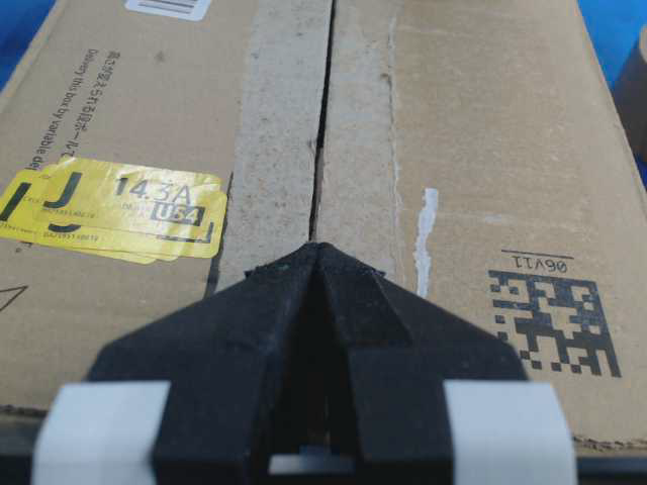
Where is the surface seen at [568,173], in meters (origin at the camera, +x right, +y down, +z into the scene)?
(0.083, -0.021, 0.207)

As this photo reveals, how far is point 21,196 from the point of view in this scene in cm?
18.1

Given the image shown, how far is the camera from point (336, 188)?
0.20 m

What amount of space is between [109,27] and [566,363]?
18.9cm

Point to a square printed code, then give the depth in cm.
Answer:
(551, 318), 17.2 cm

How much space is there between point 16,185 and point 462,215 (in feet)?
0.43

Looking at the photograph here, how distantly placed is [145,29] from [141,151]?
0.203ft

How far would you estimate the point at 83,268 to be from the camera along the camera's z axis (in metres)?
0.17

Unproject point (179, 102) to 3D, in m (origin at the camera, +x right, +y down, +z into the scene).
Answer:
(-0.043, -0.045, 0.211)

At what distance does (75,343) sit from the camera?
0.17 m

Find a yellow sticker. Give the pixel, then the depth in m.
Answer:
(112, 207), 0.181 m

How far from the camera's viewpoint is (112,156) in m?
0.19

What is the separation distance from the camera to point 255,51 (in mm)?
231

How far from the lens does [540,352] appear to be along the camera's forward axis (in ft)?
0.58

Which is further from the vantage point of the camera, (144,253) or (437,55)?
(437,55)

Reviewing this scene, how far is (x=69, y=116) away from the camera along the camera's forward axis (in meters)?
0.20
